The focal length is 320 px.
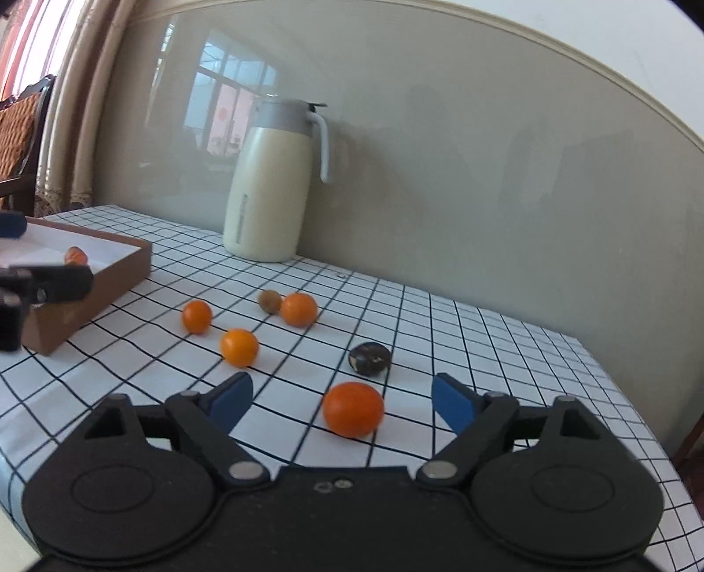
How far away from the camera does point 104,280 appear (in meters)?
0.271

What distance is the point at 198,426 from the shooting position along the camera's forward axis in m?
0.071

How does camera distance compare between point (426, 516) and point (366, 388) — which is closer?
point (426, 516)

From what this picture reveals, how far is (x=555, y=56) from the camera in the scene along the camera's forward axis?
0.401 meters

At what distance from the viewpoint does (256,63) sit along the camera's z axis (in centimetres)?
53.0

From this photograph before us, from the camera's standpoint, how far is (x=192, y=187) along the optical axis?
2.096 ft

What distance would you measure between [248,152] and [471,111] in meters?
0.394

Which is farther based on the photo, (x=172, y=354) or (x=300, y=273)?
(x=300, y=273)

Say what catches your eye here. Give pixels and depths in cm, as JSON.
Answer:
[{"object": "box", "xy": [106, 282], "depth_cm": 27.6}, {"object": "dark fruit", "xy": [371, 359], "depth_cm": 29.2}]

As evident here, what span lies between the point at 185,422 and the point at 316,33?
0.697 m

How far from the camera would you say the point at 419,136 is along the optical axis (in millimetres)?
520

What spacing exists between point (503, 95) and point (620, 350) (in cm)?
59.3

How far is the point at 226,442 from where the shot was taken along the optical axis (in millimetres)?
65

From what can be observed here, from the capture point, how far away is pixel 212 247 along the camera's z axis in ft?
1.784

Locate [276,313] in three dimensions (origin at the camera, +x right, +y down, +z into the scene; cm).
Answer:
(-7.9, 1.7, 37.7)

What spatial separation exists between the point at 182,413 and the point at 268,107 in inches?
20.16

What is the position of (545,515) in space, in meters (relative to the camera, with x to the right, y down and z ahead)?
(0.034, 0.037, 0.039)

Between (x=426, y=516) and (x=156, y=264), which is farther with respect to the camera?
(x=156, y=264)
